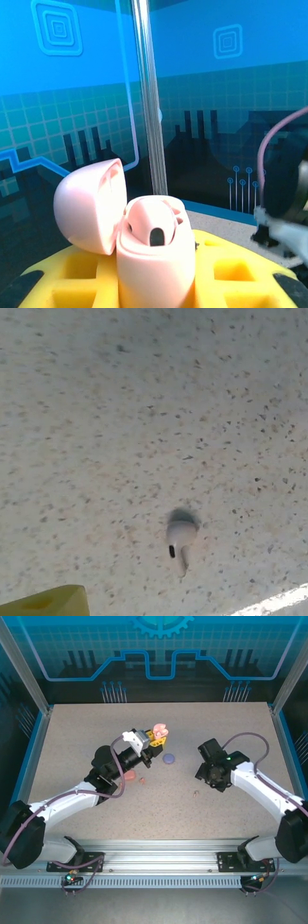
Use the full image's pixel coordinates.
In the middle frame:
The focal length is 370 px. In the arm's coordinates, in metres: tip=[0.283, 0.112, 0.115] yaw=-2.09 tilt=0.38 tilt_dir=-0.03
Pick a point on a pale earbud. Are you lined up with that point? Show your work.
Pale earbud: at (179, 536)
Where the gripper would land: (237, 507)
Offset right in the picture ≈ -0.031 m
Offset up in the picture ≈ -0.015 m
Picture right, in the arm's axes = (cos(yaw), sin(yaw)) = (cos(-2.09), sin(-2.09)) = (-0.496, -0.868)
Picture up, in the arm's axes = (-sin(yaw), cos(yaw)) = (0.868, -0.496)
Move = offset right * picture right + offset up * picture up = -0.031 * (-0.496, -0.868) + (-0.015) * (0.868, -0.496) = (0.002, 0.034) m
Target = tip + move = (0.283, 0.112) + (0.002, 0.034) = (0.285, 0.146) m
Length of the move = sqrt(0.002^2 + 0.034^2) = 0.034 m
Lined up (within 0.02 m)? 0.034 >= 0.02, so no
